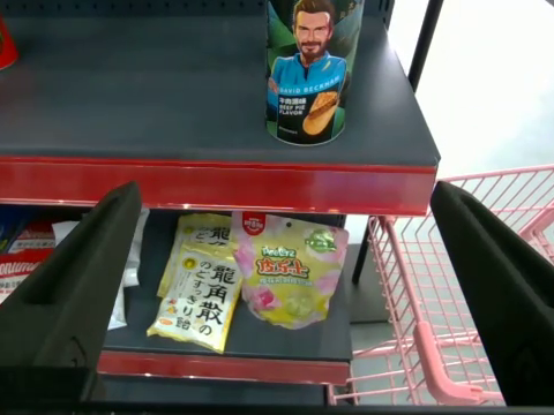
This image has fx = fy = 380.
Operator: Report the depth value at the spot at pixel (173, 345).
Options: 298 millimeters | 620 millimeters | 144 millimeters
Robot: 620 millimeters
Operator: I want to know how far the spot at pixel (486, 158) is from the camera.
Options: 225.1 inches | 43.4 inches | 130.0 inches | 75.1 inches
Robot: 75.1 inches
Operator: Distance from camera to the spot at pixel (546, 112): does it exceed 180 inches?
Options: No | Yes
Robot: No
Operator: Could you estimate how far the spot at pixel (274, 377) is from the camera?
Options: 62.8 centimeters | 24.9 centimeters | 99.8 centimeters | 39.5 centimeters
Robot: 62.8 centimeters
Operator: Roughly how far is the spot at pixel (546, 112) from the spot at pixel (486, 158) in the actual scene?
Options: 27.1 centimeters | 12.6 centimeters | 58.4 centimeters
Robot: 58.4 centimeters
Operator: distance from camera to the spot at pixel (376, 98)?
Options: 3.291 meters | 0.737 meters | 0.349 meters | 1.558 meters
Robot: 0.349 meters
